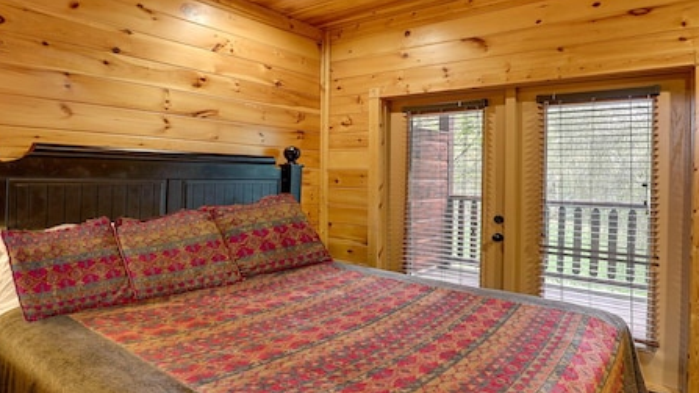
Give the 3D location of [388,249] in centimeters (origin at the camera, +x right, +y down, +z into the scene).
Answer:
(29, 41, 385)

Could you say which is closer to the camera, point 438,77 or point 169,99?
point 169,99

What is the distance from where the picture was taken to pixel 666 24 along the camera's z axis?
8.91ft

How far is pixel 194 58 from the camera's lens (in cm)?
299

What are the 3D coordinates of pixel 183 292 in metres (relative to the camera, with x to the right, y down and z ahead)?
(-0.77, 0.44, 2.21)

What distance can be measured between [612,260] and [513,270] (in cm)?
57

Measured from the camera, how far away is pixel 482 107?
3.38m

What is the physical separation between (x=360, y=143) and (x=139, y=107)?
1722 mm

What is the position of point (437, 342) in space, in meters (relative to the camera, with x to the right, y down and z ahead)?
(0.30, 0.51, 1.76)

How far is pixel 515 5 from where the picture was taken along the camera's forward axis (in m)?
3.15

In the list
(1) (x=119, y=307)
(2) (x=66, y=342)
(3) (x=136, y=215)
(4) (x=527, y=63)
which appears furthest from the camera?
(4) (x=527, y=63)

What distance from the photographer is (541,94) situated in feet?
10.4

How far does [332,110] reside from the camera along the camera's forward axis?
400cm

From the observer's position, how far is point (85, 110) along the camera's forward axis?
2.47 m

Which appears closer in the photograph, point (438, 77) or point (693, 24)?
point (693, 24)

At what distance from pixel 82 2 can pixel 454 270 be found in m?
2.88

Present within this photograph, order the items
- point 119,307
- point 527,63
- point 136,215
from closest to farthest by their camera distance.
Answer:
point 119,307, point 136,215, point 527,63

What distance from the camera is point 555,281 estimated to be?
3184mm

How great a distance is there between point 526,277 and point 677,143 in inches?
45.1

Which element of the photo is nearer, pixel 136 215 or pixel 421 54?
pixel 136 215

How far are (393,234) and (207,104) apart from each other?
5.66 ft

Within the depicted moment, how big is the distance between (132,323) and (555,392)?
144 cm

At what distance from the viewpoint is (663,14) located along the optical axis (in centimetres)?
272
